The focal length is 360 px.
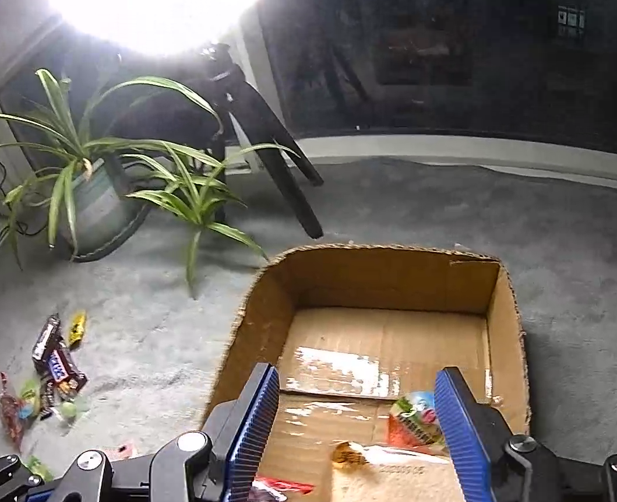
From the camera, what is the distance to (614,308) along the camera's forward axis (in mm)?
222

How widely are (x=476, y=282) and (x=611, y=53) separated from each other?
17.24 inches

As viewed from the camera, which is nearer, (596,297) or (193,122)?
(596,297)

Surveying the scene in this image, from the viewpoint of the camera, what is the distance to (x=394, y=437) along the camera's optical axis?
19.5 centimetres

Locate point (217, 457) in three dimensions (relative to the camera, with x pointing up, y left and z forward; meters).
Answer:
(-0.047, 0.023, 0.072)

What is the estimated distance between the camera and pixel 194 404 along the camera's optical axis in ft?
0.855

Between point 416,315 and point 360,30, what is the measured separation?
0.376 m

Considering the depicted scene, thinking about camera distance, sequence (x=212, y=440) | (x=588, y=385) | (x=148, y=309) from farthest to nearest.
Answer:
(x=148, y=309) > (x=588, y=385) > (x=212, y=440)

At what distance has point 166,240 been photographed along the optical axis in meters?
0.431

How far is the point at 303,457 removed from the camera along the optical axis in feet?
0.686

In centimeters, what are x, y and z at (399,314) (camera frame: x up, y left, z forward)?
(-4.9, -7.0, 26.8)

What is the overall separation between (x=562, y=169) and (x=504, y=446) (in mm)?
422

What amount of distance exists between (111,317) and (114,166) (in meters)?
0.205

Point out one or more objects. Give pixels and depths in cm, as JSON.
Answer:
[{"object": "small round colourful packet", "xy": [413, 417], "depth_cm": 19.1}]

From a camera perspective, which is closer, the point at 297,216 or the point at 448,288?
the point at 448,288

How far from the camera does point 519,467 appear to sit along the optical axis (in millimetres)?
59

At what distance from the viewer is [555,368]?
0.678 feet

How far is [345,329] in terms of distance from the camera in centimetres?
27.1
